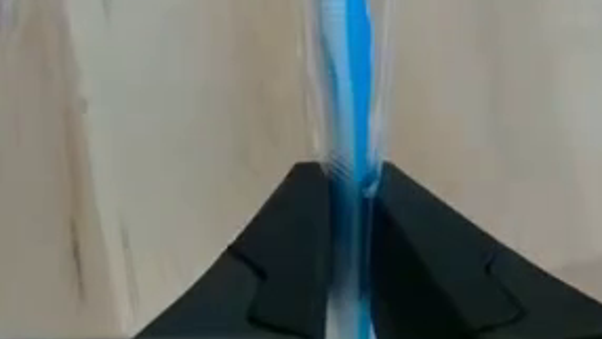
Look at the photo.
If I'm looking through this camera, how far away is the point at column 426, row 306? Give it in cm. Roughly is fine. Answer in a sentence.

The point at column 426, row 306 lies at roughly 8 centimeters from the camera.

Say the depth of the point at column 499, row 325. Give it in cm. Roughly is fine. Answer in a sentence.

The point at column 499, row 325 is at a depth of 6 centimeters.

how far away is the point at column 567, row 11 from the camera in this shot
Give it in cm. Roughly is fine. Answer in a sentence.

The z-distance from the camera to the point at column 567, row 11 is 18 centimeters.

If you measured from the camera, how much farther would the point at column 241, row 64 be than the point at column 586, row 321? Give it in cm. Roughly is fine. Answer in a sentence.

Relative to the point at column 586, row 321, the point at column 241, row 64 is further back by 11 centimeters.

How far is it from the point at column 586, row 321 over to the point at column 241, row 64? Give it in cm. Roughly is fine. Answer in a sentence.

The point at column 241, row 64 lies at a distance from the point at column 586, row 321 of about 12 centimeters.

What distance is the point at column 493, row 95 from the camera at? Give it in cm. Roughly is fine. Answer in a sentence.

From the viewpoint of this photo, the point at column 493, row 95 is 18 centimeters away.

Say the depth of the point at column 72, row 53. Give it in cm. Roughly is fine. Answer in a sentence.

The estimated depth of the point at column 72, row 53 from the camera is 17 centimeters.

